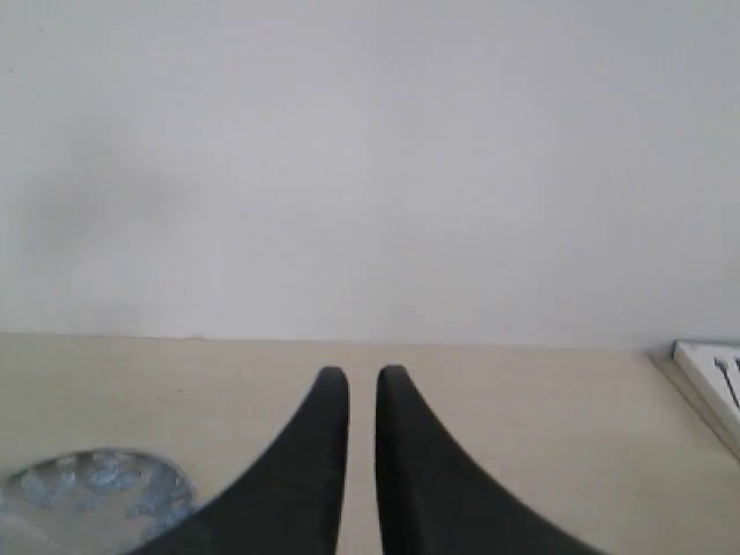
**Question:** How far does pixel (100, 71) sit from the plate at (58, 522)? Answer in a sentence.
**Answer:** That's roughly 457 millimeters.

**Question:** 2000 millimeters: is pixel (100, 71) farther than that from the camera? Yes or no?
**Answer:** No.

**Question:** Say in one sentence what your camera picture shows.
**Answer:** Two dark gripper fingers reach over a pale tan surface in front of a plain whitish wall, with a round patterned item at the lower left and a white object at the right edge.

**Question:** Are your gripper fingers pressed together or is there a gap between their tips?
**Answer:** There's a small gap

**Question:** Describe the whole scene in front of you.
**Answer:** A tan, mostly bare surface stretches back to a plain whitish wall. My two dark gripper fingers point forward from the bottom of the view, with a round, plate-like item with bluish-grey patches at the lower left. At the right edge is part of a white object with dark marks or slots.

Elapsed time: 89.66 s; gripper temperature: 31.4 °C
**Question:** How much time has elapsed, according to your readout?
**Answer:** 89.66 s

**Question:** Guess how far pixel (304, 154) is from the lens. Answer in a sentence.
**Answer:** That's 670 millimeters.

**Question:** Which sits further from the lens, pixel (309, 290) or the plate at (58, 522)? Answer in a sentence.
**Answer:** The more distant is pixel (309, 290).

